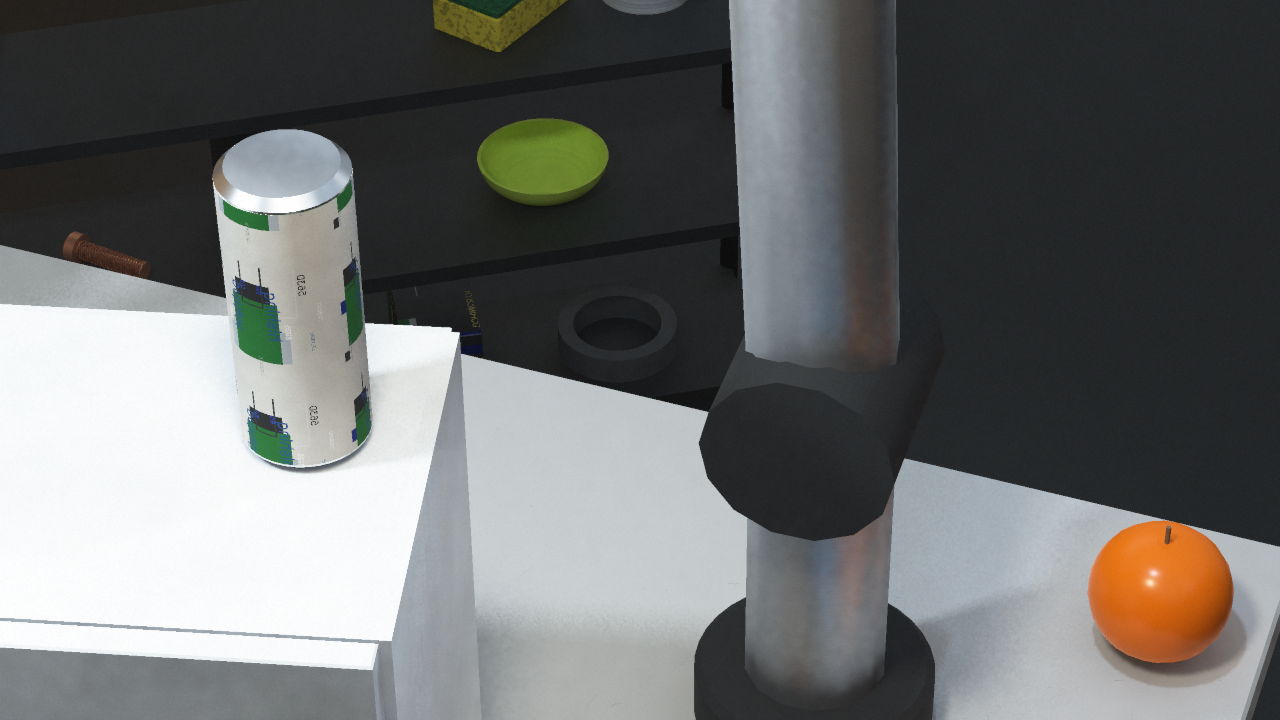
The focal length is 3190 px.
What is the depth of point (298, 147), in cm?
121.8
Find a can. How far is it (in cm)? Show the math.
Pixel: (294, 296)
Opposite edges: (279, 130), (307, 467)
Size in the image = √((307 − 279)² + (467 − 130)²) = 338 px
Physical size ≈ 13.9 cm
Depth = focal length × physical size / size in the image = 3190 × 13.9 / 338 = 131.2 cm
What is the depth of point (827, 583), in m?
1.45
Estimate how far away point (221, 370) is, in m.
1.33
